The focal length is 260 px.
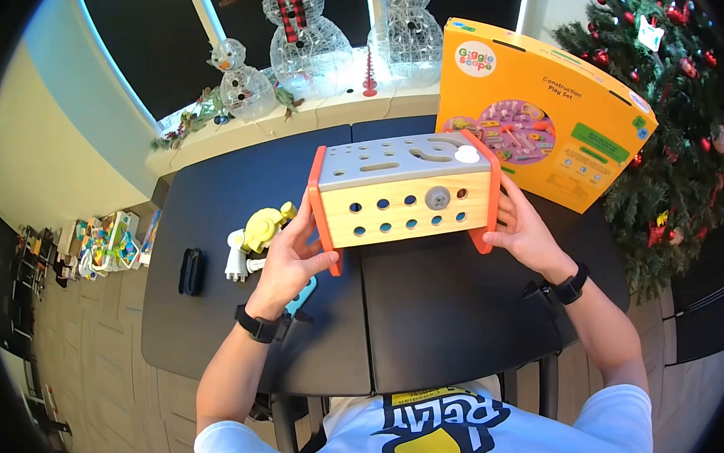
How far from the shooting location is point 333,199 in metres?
0.325

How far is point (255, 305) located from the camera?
304mm

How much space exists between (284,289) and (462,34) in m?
0.428

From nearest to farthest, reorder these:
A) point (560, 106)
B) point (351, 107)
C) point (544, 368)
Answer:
point (560, 106) < point (544, 368) < point (351, 107)

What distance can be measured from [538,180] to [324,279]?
1.590 ft

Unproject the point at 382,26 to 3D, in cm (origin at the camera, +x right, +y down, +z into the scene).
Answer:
(9.5, -99.1, 99.1)

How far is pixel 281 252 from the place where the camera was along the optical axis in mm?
312

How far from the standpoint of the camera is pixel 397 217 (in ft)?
1.112

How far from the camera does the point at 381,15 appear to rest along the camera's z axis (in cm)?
94.9

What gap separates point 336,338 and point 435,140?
0.365 meters

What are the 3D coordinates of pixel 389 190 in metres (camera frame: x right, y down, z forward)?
(0.035, -0.045, 0.317)

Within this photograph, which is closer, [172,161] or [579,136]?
[579,136]

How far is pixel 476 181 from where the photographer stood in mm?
311

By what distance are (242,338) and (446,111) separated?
19.48 inches

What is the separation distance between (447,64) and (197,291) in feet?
2.143

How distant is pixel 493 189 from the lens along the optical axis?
1.010 ft

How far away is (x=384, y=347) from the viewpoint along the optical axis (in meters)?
0.392

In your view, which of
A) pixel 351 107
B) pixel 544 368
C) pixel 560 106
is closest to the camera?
pixel 560 106

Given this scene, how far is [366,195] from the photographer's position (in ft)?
1.060

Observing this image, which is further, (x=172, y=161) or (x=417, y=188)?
(x=172, y=161)

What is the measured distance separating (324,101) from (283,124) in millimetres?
260

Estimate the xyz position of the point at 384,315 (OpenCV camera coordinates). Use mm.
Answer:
(38, 151, 418)

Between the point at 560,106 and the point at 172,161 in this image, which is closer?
the point at 560,106
